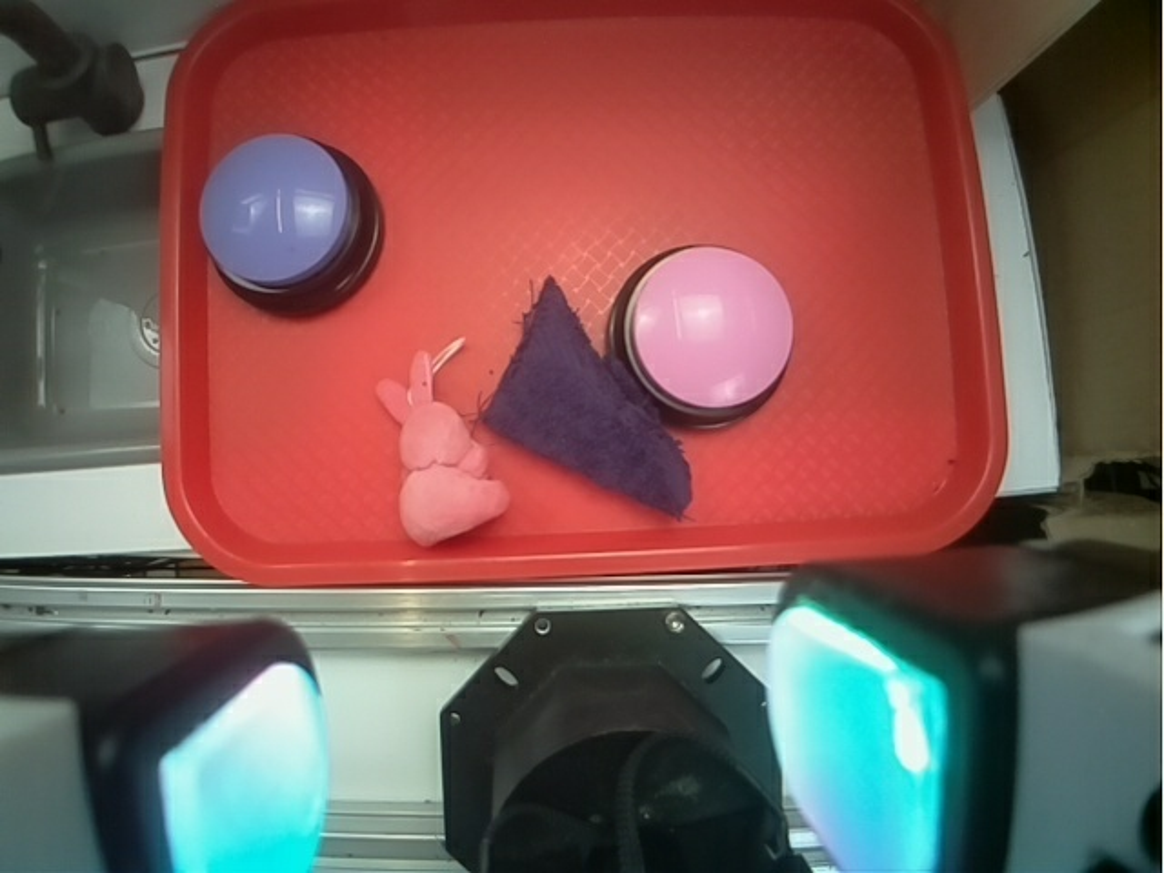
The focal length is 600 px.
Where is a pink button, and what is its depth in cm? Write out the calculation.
Position in the image: (706, 333)
Edges: (635, 283), (779, 379)
Apparent size = sqrt((779 - 635)**2 + (379 - 283)**2) = 173 px
Actual size ~ 7.8 cm
Distance = focal length * actual size / apparent size = 600 * 7.8 / 173 = 27.1 cm
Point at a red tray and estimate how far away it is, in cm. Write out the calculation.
Position in the image: (548, 73)
Edges: (162, 293), (992, 293)
Apparent size = 992 - 162 = 830 px
Actual size ~ 42.2 cm
Distance = focal length * actual size / apparent size = 600 * 42.2 / 830 = 30.5 cm
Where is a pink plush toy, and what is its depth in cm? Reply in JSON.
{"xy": [439, 464], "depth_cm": 27.3}
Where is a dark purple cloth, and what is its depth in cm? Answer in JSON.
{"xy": [577, 404], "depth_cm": 27.9}
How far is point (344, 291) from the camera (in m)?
0.296
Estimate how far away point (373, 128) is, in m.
0.309
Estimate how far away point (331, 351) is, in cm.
30.1
